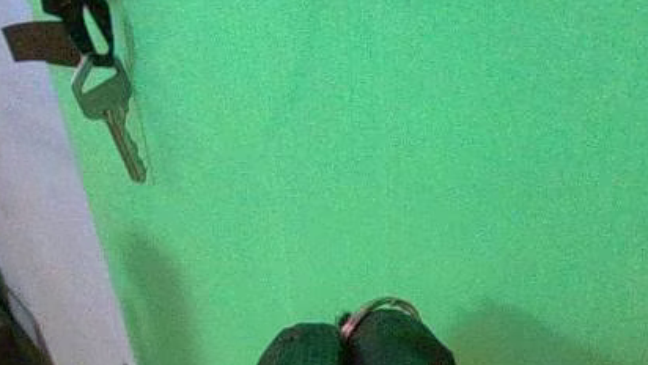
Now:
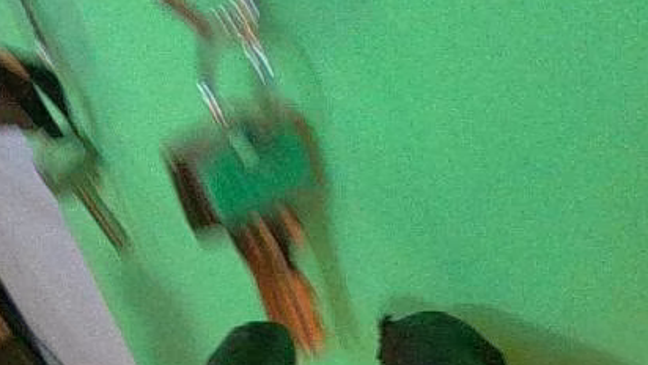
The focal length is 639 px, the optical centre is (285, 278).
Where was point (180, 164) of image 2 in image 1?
moved
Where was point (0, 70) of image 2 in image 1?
out of view
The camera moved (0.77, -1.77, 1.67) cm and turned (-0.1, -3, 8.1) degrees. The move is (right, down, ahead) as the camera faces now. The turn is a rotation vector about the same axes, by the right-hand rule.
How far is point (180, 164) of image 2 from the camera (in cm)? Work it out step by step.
Same point in image 1: it moved, so can't triangulate
Estimated depth ≈ 10.1 cm
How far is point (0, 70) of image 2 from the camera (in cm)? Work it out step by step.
Same point in image 1: out of view, so can't triangulate
Estimated depth ≈ 17.3 cm
